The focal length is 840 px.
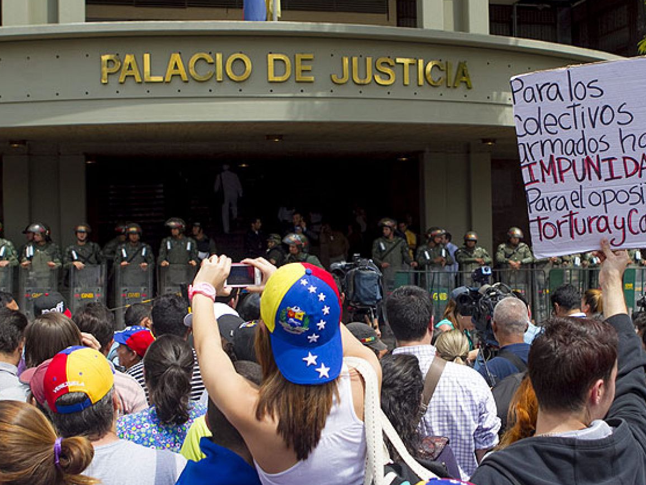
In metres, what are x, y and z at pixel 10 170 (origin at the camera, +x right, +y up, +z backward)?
(-6.37, 1.48, -17.38)

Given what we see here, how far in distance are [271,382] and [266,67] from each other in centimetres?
1240

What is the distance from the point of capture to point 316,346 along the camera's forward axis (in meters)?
2.46

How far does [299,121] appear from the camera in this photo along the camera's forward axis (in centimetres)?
1454

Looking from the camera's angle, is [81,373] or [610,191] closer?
[81,373]

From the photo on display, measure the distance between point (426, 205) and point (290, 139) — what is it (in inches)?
130

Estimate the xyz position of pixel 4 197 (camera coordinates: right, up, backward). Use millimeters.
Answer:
(-6480, 905, -17299)

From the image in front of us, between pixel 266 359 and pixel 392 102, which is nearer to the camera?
pixel 266 359

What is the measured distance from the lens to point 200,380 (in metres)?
4.59

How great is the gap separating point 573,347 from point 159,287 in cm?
1368

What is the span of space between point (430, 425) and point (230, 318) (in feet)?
6.03

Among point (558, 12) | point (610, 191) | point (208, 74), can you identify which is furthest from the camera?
point (558, 12)

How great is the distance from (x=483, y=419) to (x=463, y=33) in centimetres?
1210

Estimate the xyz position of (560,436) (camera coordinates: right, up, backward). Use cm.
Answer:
(70, -57, -245)

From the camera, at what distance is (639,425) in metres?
2.73

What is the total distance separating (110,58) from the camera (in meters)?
14.2

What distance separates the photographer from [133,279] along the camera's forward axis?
1559cm

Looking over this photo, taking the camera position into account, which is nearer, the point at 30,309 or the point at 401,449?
the point at 401,449

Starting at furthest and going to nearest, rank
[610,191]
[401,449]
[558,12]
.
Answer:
[558,12], [610,191], [401,449]

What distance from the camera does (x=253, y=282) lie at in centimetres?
339

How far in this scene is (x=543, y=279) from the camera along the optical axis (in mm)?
14297

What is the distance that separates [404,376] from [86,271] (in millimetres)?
12948

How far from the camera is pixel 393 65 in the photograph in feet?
48.8
